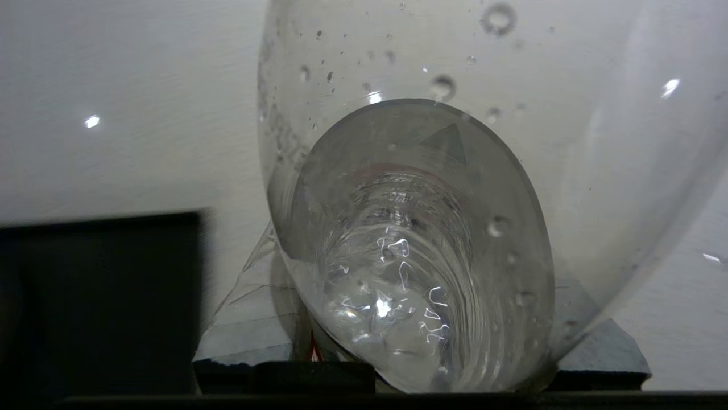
1. Would you say the spot at pixel (53, 369) lies more than 10 cm from where the camera is? Answer in JSON.
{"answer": true}
2. Tell me if the spot at pixel (652, 316) is farther away than the spot at pixel (46, 133). Answer in JSON.
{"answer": false}
3. How far is it from the spot at pixel (53, 369) over to the spot at pixel (637, 157)? Use centimetres. Answer in JSON.
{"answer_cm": 46.8}
